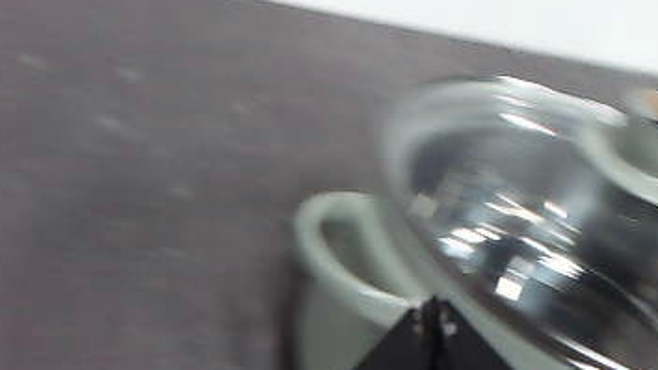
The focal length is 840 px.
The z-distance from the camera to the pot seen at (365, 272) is 33.8cm.
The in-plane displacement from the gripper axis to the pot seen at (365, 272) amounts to 2.7cm left and 8.9cm down.
